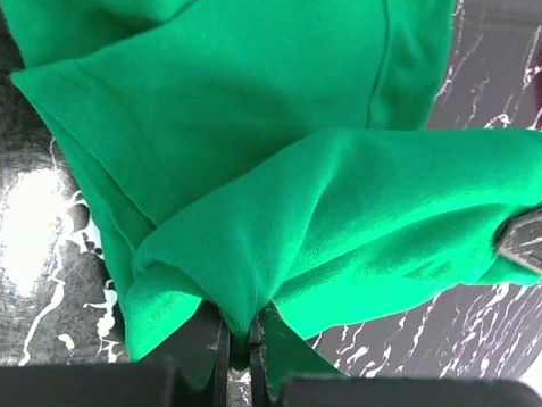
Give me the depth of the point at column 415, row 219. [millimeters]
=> 158 mm.
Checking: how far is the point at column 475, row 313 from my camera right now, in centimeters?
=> 46.8 cm.
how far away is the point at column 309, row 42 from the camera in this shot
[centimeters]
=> 20.8 cm.
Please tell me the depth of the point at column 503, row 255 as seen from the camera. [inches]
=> 7.1 in.
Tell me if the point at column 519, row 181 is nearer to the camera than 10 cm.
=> No.
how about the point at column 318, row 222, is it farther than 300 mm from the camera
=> No.
